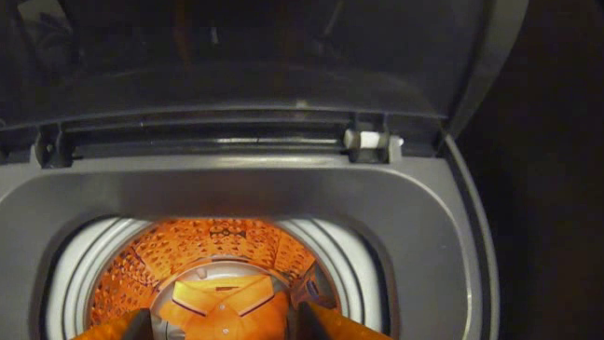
Prompt: Report the depth value at the drum at pixel <177, 249>.
Response: 8.1 inches

Prompt: Guess how far the spot at pixel <163, 172> is from the lens.
Response: 6.6 inches

Prompt: How far does the top-loading washing machine at pixel <9, 259> lie from the point of view of this shot?
Response: 5.0 inches

Prompt: Distance of the spot at pixel <130, 269> from the lens?
Response: 7.5 inches

Prompt: Find how much deeper the spot at pixel <305, 229> is than the spot at pixel <40, 90> in this image.
Response: 3.7 inches

Prompt: Estimate the camera's range to the spot at pixel <450, 183>.
Response: 7.4 inches

Prompt: Looking at this photo, what's the depth of the spot at pixel <275, 86>?
Response: 6.6 inches

